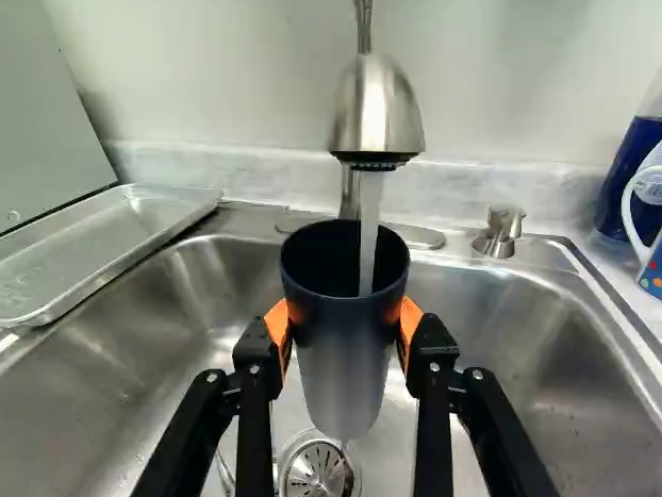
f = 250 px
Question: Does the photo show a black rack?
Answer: no

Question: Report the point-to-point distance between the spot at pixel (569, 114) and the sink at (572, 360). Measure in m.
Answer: 0.321 m

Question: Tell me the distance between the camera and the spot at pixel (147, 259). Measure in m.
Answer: 0.348 m

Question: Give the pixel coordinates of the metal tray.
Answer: (147, 214)

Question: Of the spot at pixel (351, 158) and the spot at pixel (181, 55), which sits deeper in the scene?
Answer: the spot at pixel (181, 55)

